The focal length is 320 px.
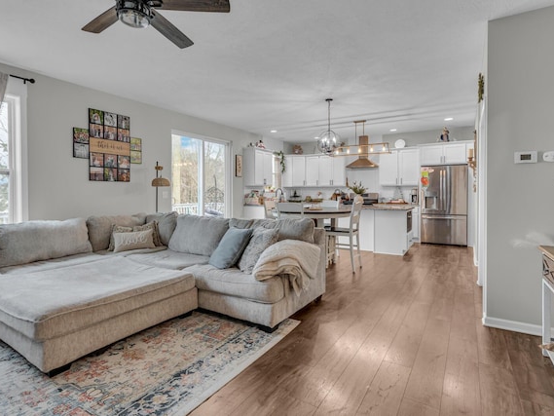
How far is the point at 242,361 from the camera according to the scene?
2156 mm

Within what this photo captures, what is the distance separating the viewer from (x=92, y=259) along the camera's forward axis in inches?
133

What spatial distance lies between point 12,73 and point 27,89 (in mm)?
195

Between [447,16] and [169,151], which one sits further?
[169,151]

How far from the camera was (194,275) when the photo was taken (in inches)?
117

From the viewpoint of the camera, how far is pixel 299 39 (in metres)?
2.91

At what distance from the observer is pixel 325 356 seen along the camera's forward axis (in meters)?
2.25

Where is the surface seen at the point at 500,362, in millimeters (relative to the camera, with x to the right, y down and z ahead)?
(1510, 1045, 2160)

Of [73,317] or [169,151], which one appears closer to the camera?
[73,317]

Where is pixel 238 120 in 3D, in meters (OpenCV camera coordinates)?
(-0.76, -1.70, 6.13)

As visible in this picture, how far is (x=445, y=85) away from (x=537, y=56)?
5.68ft

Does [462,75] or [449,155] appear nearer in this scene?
[462,75]

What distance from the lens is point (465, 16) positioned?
2563 millimetres

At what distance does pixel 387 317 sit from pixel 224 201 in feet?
14.7

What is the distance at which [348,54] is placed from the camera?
323 centimetres

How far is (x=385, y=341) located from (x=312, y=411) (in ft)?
3.40

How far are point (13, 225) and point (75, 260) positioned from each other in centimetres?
69

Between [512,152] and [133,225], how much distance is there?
4.17 m

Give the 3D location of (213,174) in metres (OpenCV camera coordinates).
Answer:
(-1.30, -0.68, 6.46)

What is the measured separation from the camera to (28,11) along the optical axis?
2.40 metres

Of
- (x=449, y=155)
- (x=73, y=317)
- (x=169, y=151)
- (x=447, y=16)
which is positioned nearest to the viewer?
(x=73, y=317)

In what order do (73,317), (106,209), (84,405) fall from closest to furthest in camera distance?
(84,405)
(73,317)
(106,209)

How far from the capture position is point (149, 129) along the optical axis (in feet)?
16.5
